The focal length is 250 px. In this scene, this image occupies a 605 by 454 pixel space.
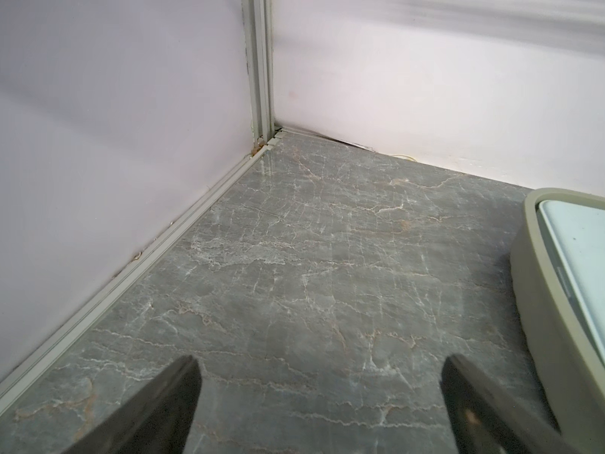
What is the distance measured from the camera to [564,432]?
0.501ft

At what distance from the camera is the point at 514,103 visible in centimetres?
33.4

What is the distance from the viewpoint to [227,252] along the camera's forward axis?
0.264m

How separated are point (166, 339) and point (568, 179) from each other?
21.42 inches

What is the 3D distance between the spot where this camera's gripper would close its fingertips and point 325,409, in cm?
9.8

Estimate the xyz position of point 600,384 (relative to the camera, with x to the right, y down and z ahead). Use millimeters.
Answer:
(153, 76, 123)

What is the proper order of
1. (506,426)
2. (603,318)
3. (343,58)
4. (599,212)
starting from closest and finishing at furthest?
(506,426), (603,318), (599,212), (343,58)

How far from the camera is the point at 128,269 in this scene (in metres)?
0.294

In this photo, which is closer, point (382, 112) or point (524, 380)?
point (524, 380)

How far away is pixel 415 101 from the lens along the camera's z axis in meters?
0.378

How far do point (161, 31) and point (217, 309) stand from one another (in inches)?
10.57

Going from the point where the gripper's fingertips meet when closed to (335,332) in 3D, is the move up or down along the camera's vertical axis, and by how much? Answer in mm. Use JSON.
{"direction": "down", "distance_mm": 30}

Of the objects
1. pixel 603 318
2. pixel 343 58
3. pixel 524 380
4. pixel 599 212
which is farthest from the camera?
pixel 343 58

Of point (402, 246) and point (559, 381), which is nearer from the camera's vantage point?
point (559, 381)

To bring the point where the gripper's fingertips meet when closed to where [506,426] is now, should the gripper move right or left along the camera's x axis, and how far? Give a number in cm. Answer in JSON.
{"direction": "right", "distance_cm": 4.6}

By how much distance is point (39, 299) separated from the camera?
0.228 m

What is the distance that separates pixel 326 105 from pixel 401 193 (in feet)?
0.656

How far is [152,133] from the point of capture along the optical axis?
0.288 metres

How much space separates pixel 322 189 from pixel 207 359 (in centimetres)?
22.8

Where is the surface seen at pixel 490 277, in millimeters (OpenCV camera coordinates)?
(191, 48, 247)

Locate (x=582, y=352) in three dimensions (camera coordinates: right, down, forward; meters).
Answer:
(0.157, 0.066, 0.134)

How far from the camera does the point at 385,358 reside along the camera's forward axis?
0.633ft

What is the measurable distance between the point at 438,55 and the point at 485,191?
18.9 centimetres

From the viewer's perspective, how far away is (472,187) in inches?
14.14

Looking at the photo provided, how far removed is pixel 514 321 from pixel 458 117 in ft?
0.921

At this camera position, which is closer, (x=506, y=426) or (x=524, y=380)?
(x=506, y=426)

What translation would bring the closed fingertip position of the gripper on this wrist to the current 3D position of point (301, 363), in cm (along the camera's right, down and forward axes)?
(-0.6, 4.5, 9.4)
